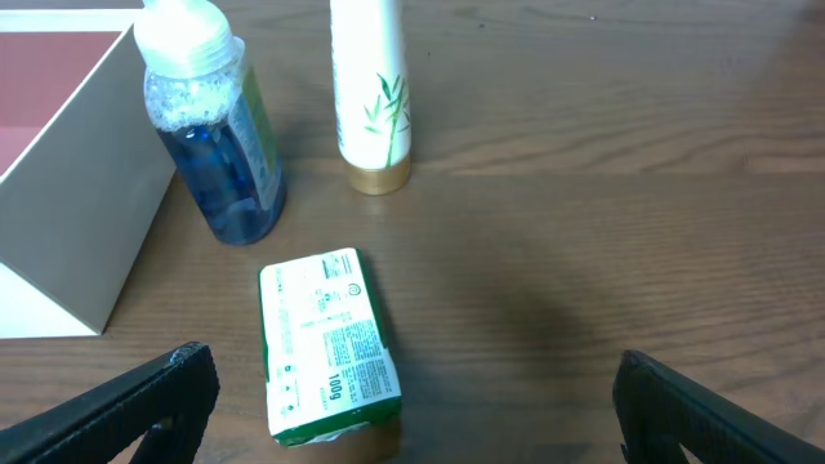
Input: To drag the box near (87,166) away from the centre of the photo, which way should it be pulled, left or right?
Output: left
Input: If the box near (87,166) were slid straight up to the top edge of the photo, would it still be in the right half?
Output: no
